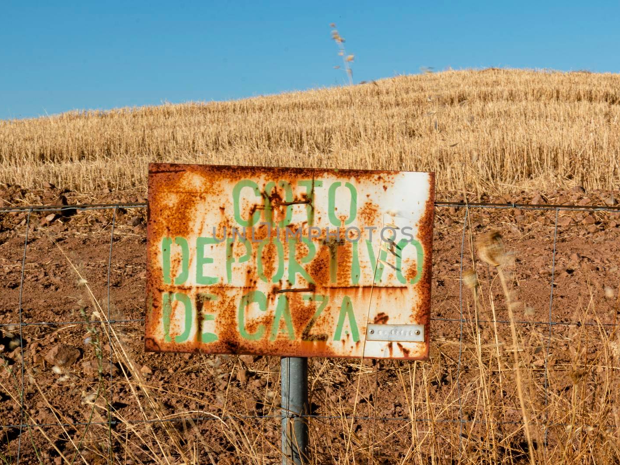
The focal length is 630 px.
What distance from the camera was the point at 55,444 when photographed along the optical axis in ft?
9.21

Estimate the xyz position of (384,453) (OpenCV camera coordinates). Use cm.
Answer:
(31, 93, 263)

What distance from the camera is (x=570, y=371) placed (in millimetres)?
1795

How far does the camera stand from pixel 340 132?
11608 mm

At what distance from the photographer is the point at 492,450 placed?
1952 mm

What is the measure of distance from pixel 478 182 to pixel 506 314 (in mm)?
3238

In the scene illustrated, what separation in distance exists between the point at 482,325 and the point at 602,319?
73 centimetres

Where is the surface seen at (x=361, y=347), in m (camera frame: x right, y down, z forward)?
(0.15, 0.32, 1.77)

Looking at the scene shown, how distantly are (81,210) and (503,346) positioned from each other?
504cm

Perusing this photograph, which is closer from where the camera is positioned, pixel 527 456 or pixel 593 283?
pixel 527 456

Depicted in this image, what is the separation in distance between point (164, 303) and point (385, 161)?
21.7 feet

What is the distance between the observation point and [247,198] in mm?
1728

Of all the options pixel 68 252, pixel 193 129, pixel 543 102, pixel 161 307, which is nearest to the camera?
pixel 161 307

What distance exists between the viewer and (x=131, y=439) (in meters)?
2.78

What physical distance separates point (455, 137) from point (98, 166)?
510cm

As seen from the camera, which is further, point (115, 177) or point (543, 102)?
point (543, 102)

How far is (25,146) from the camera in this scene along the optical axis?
38.4 ft

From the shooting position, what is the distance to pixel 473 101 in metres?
16.5

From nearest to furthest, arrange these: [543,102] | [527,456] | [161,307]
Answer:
1. [161,307]
2. [527,456]
3. [543,102]

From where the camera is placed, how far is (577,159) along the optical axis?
758 cm

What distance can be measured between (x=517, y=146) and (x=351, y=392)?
18.9 feet

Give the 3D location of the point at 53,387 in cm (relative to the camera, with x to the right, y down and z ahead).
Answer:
(-133, 80, 326)

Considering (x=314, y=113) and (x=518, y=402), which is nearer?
(x=518, y=402)
